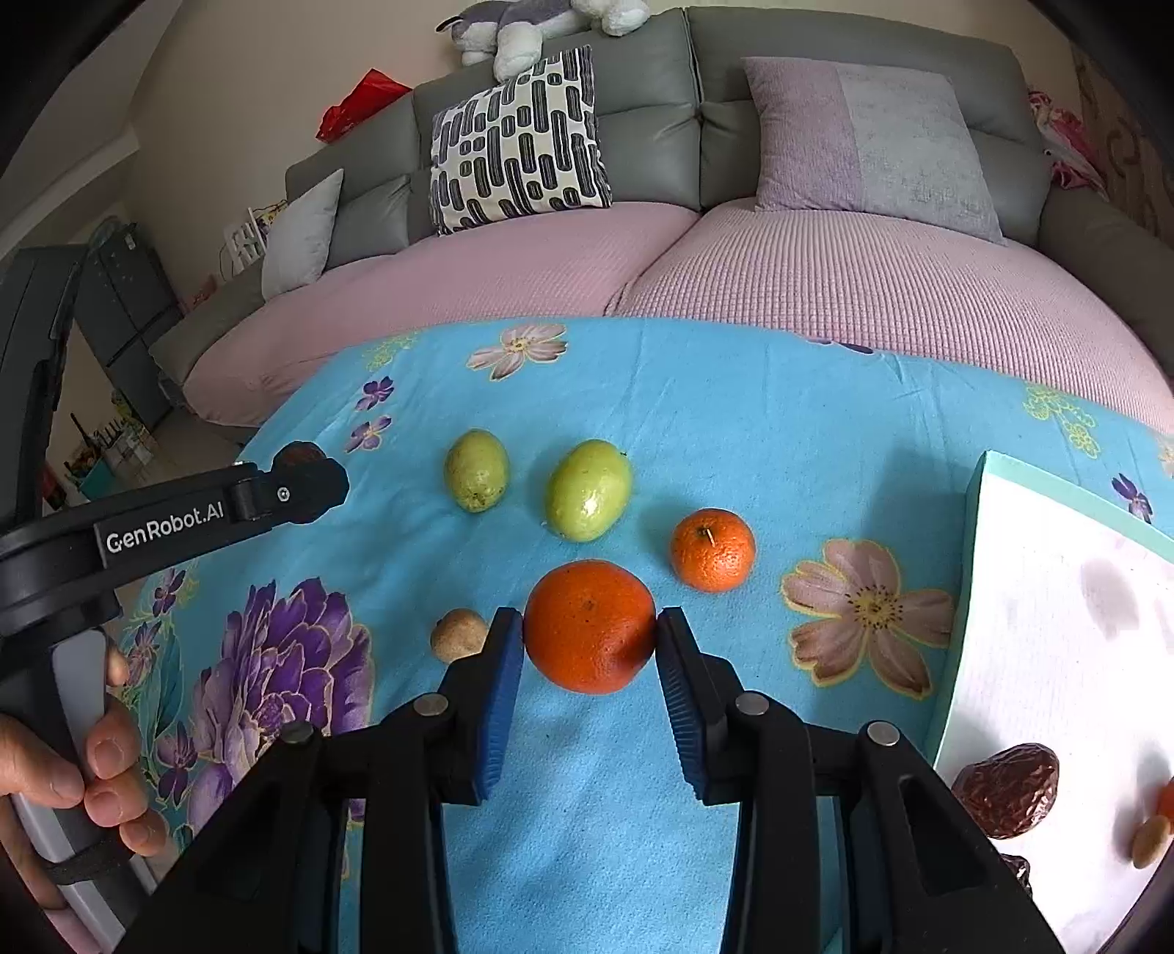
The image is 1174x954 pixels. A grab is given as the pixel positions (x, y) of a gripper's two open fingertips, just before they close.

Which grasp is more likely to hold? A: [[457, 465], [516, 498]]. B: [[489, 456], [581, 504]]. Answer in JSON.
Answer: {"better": "A", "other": "finger_hits_object"}

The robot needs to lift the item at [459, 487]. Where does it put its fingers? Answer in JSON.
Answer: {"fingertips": [[435, 520], [528, 442]]}

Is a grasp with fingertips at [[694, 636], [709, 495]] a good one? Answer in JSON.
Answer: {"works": true}

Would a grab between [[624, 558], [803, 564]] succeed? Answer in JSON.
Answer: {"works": true}

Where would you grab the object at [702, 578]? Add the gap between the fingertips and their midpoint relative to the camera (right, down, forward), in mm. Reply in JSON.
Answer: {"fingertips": [[648, 561], [778, 557]], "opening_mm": 56, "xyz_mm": [54, 23, 185]}

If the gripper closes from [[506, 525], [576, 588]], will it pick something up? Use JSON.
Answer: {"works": false, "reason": "misses"}

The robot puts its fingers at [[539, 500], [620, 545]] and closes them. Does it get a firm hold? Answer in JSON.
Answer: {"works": true}

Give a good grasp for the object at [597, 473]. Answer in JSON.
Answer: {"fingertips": [[520, 554], [658, 457]]}

